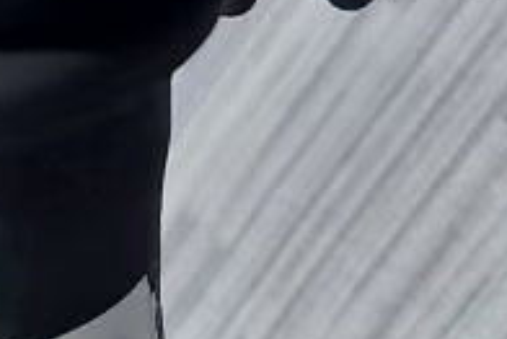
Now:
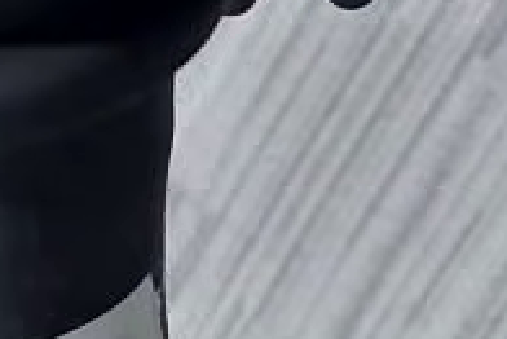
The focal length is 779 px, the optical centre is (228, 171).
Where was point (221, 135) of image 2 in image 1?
[235, 170]
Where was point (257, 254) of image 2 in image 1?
[261, 295]
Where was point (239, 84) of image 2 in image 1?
[257, 121]
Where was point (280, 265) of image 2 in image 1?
[283, 308]
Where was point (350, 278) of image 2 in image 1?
[352, 329]
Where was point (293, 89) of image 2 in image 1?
[311, 132]
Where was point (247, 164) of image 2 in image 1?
[258, 202]
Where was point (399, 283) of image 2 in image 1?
out of view
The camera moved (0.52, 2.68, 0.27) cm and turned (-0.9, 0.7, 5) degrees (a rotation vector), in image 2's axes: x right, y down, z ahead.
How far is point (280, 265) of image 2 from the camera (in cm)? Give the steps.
Match in image 1: (283, 308)
Lens distortion: small
With the camera's turn undone = (283, 308) rotated by (0.9, -0.7, -5) degrees = (284, 290)
Parallax in y = 290 - 265 = 25 px
Pixels from centre = 290 - 171 = 119 px
Depth = (focal length * move down - pixels from centre * move ahead) / parallax = (779 * 2.68 - 119 * 0.27) / 25 = (2087.72 - 32.13) / 25 = 2055.59 / 25 = 82.2 cm
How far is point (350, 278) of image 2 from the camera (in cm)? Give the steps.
Match in image 1: (352, 329)
Lens distortion: small
With the camera's turn undone = (352, 329) rotated by (0.9, -0.7, -5) degrees = (355, 305)
Parallax in y = 305 - 278 = 27 px
Pixels from centre = 305 - 171 = 134 px
Depth = (focal length * move down - pixels from centre * move ahead) / parallax = (779 * 2.68 - 134 * 0.27) / 27 = (2087.72 - 36.18) / 27 = 2051.54 / 27 = 76.0 cm
